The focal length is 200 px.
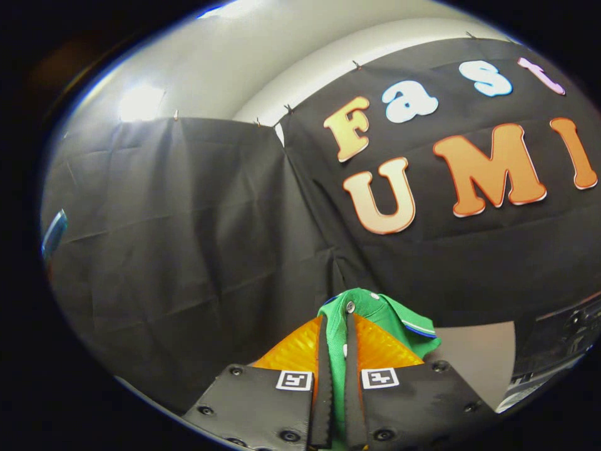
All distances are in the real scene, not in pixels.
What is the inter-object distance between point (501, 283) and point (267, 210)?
3.599 feet

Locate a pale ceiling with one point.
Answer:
(213, 69)

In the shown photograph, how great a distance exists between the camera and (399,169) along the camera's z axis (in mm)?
727

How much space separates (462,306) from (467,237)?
0.381 meters

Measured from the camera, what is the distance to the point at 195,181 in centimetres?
72.9

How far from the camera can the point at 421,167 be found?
65.4 centimetres

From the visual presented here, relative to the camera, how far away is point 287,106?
1.196 meters

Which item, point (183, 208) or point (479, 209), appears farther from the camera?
point (183, 208)

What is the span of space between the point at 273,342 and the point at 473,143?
1.234 meters

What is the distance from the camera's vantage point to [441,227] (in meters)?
0.637

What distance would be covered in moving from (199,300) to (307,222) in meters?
0.663

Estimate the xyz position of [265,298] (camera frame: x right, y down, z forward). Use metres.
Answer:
(-0.159, 0.351, 0.801)

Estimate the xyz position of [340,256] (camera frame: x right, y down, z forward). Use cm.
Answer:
(20.4, 18.5, 102.4)

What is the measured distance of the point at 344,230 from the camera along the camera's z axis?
3.373 ft

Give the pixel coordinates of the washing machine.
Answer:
(564,341)

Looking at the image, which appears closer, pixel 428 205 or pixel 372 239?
pixel 428 205

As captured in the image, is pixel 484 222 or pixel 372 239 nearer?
pixel 484 222

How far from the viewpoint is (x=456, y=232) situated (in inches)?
23.31

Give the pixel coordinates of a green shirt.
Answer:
(370,313)

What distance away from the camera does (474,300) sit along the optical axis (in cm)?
55.2
